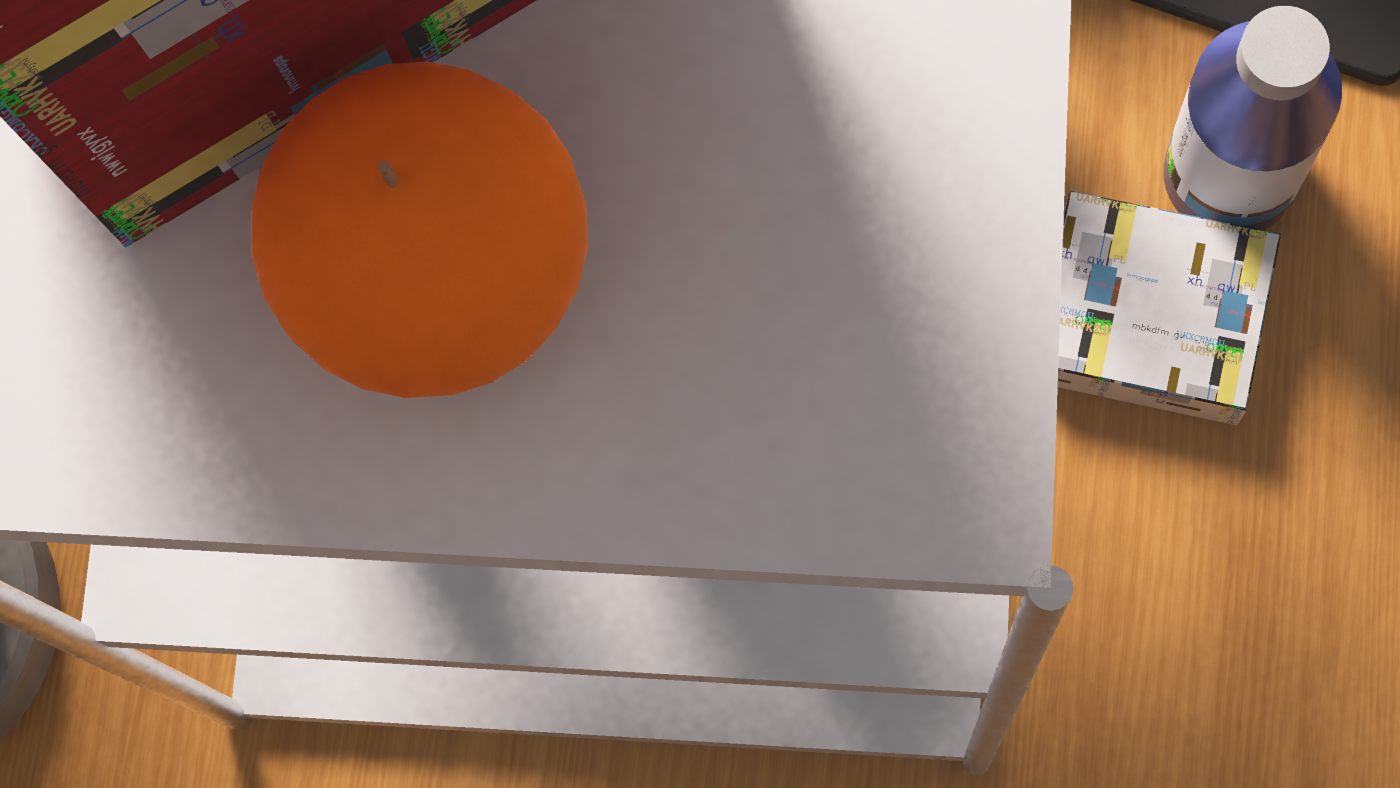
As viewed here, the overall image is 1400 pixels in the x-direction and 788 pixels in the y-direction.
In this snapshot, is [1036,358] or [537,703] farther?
[537,703]

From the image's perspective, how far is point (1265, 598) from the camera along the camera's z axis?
97.8cm

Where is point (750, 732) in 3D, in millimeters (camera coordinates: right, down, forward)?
(19, 127, 964)

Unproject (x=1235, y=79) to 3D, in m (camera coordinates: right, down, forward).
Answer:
(0.189, -0.111, 0.905)

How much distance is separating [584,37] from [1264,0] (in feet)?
1.59

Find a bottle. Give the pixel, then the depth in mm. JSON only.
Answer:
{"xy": [1253, 119], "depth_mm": 908}

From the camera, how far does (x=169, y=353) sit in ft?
1.99

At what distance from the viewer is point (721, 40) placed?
2.022ft

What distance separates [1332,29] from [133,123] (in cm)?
60.2

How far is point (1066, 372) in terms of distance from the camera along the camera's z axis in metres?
0.98

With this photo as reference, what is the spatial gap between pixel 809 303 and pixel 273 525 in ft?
0.44

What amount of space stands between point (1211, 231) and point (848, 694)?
226mm

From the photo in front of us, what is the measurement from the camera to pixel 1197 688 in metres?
0.97

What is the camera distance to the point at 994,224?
1.972ft

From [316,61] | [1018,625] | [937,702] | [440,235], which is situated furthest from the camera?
[937,702]

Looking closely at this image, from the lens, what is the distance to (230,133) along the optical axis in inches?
23.24

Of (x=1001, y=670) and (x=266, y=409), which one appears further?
(x=1001, y=670)

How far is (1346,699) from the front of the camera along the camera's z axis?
967 mm
